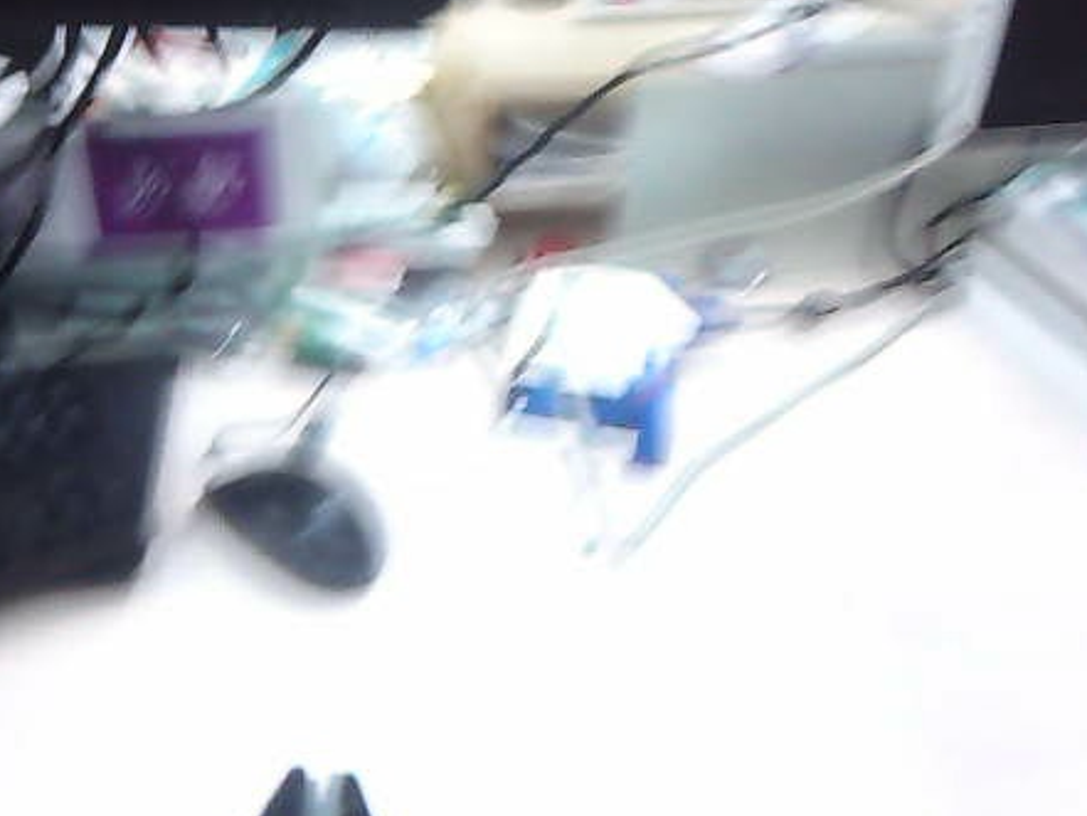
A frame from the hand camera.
In reality, the black mouse at pixel (314, 521) is 48 mm wide.
In camera coordinates, the black mouse at pixel (314, 521) has a depth of 540 mm.
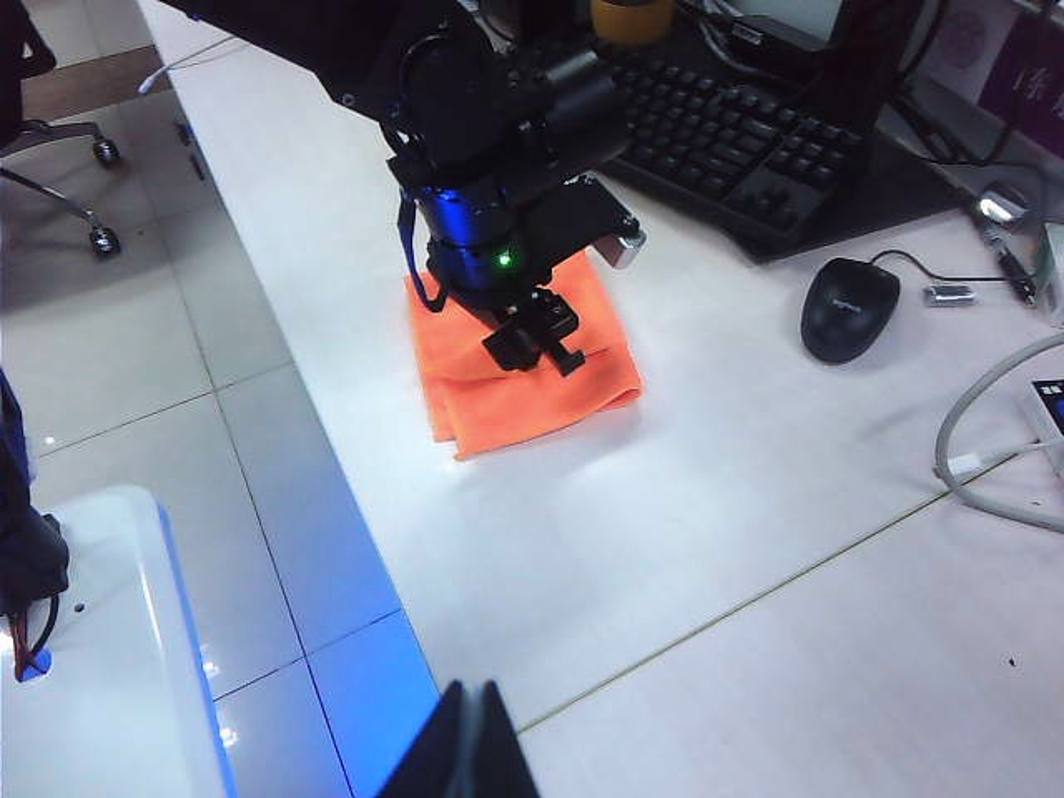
In camera coordinates, the black mouse at pixel (852, 300) has a depth of 561 mm.
